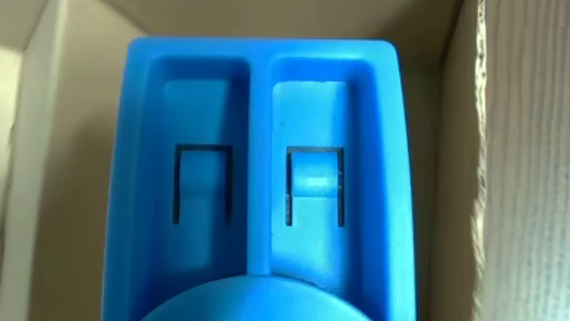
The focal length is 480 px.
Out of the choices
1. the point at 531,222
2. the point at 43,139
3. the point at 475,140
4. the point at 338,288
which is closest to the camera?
the point at 338,288

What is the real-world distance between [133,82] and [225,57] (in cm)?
1.7

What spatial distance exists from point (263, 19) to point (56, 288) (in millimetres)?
133

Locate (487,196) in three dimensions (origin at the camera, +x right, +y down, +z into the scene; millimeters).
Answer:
(90, 16, 218)

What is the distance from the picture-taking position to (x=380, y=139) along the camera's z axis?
0.082m

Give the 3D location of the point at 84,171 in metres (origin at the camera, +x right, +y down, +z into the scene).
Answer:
(-0.080, 0.004, 0.182)

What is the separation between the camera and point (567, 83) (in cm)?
21.9

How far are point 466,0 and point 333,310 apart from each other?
0.116m

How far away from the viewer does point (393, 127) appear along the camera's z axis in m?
0.083

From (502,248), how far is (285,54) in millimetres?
169

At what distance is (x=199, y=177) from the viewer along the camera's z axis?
84 millimetres

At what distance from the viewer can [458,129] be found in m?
0.164

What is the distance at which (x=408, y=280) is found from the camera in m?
0.075

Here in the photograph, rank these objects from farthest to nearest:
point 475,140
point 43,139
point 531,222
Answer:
1. point 531,222
2. point 43,139
3. point 475,140

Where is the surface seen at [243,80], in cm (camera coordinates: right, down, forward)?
(-0.8, -1.5, 9.0)

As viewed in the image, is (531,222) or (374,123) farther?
(531,222)

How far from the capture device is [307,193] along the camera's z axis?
0.272 feet

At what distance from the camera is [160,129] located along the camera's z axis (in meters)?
0.086

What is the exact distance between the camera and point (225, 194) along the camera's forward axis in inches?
3.27

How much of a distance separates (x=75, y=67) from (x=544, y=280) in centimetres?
21.1

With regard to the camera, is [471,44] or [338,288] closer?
[338,288]

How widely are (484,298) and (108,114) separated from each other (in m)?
0.181

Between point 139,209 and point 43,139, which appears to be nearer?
point 139,209
